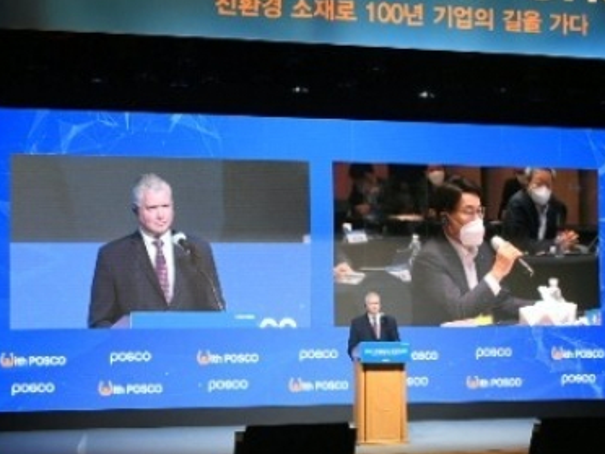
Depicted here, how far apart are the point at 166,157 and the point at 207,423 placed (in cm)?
256

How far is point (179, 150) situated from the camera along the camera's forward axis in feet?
35.1

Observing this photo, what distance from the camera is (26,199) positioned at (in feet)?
34.2

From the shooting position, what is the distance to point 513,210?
11.4m

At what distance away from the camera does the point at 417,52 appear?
985cm

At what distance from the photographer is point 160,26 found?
8.30m

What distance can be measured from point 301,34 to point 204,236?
2.85m

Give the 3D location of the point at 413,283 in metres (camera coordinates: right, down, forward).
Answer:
(1.08, 0.55, 11.16)

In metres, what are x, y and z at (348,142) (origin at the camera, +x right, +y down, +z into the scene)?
(0.45, -0.81, 11.13)

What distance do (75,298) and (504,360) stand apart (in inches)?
164

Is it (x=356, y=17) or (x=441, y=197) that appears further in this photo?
(x=441, y=197)

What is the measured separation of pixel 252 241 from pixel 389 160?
1.58 meters

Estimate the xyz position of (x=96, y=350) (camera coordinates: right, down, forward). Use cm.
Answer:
(-187, 112, 1045)

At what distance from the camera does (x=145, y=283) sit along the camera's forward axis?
415 inches

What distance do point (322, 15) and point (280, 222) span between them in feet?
9.34

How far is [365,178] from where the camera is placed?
11.1 m

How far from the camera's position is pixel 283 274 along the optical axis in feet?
35.5

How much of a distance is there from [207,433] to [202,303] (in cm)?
119

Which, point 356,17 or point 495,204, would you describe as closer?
point 356,17

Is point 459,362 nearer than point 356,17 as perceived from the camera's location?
No

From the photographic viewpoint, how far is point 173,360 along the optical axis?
10569 millimetres
